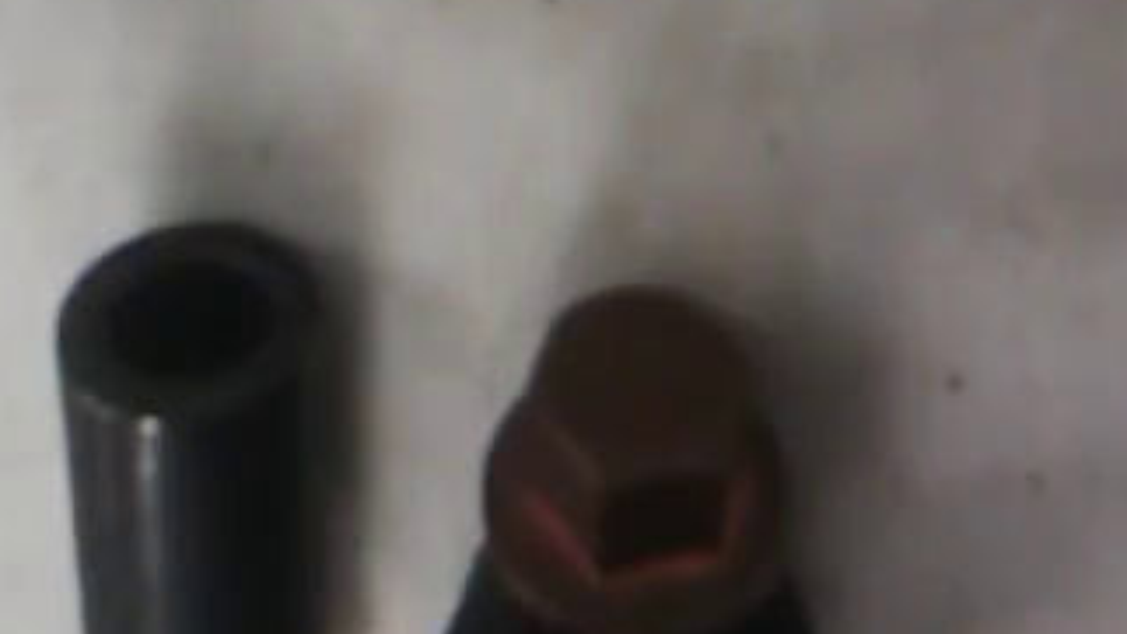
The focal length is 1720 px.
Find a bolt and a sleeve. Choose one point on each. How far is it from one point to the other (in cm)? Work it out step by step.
Bolt: at (638, 499), depth ≈ 8.5 cm
Sleeve: at (201, 544), depth ≈ 9.3 cm
Gap across the image ≈ 2.4 cm
Depth gap = 9.3 − 8.5 = 0.8 cm
Straight-line distance = √(gap across the image² + depth gap²) = √(2.4² + 0.8²) = 2.5 cm
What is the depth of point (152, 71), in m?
0.10
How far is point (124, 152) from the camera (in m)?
0.10
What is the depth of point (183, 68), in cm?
9.9
